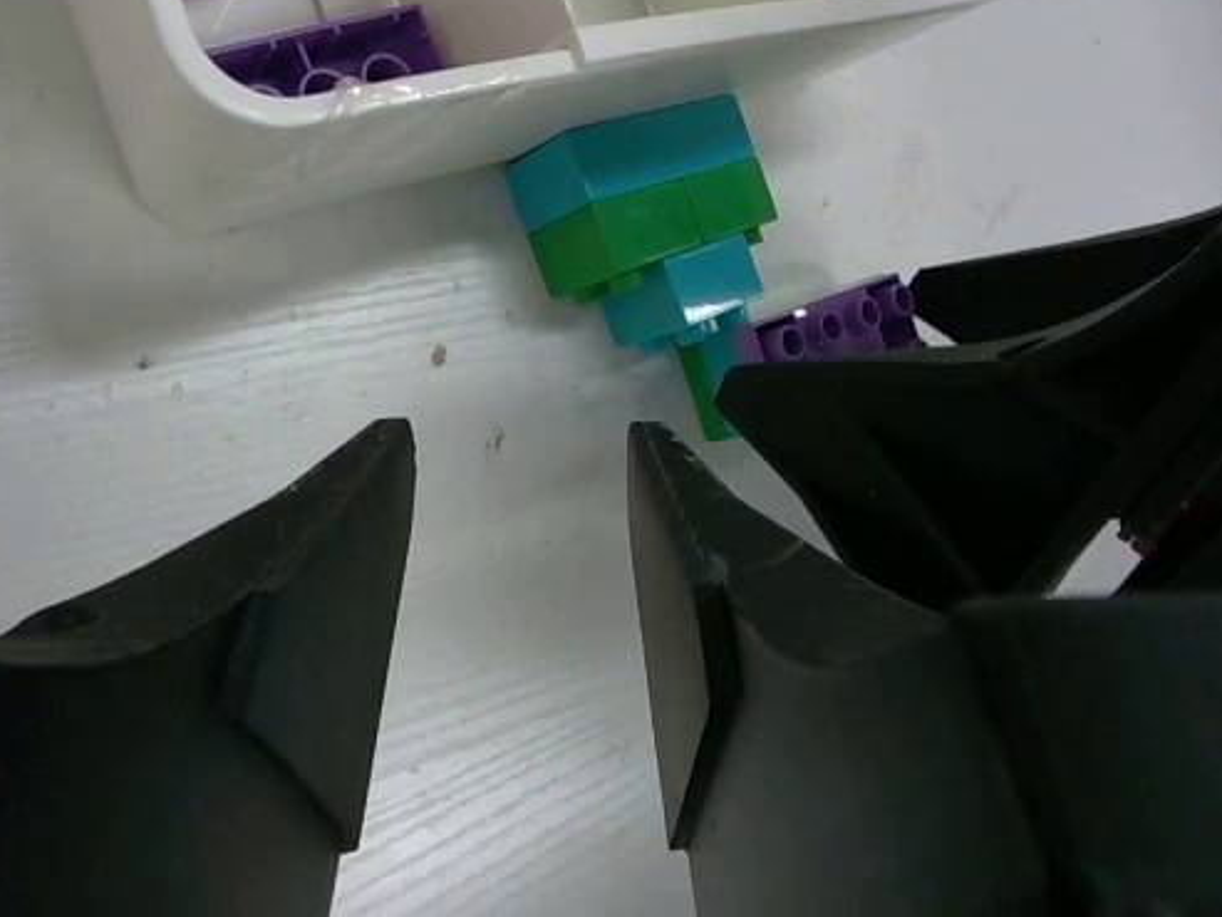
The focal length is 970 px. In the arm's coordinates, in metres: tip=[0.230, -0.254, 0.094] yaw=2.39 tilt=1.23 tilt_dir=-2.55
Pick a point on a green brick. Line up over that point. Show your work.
Green brick: at (591, 254)
Spot straight below the gripper: (334, 497)
Gap right in the image: about 0.054 m
Gap up in the image: about 0.062 m
Image right, in the arm's axes = (cos(yaw), sin(yaw)) = (cos(2.39), sin(2.39)) = (-0.731, 0.683)
Image up, in the arm's axes = (-sin(yaw), cos(yaw)) = (-0.683, -0.731)
Move = gap right * image right + gap up * image up = 0.054 * (-0.731, 0.683) + 0.062 * (-0.683, -0.731) = (-0.082, -0.008) m
Target = tip + move = (0.230, -0.254) + (-0.082, -0.008) = (0.148, -0.262) m
Length of the move = sqrt((-0.082)^2 + (-0.008)^2) = 0.082 m
Lined up already (within 0.02 m)? 0.082 >= 0.02, so no
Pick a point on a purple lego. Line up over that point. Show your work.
Purple lego: at (380, 48)
Spot straight below the gripper: (334, 497)
Gap right in the image: about -0.004 m
Gap up in the image: about 0.103 m
Image right, in the arm's axes = (cos(yaw), sin(yaw)) = (cos(2.39), sin(2.39)) = (-0.731, 0.683)
Image up, in the arm's axes = (-sin(yaw), cos(yaw)) = (-0.683, -0.731)
Move = gap right * image right + gap up * image up = -0.004 * (-0.731, 0.683) + 0.103 * (-0.683, -0.731) = (-0.067, -0.078) m
Target = tip + move = (0.230, -0.254) + (-0.067, -0.078) = (0.163, -0.332) m
Length of the move = sqrt((-0.067)^2 + (-0.078)^2) = 0.103 m
Lined up already (within 0.02 m)? 0.103 >= 0.02, so no
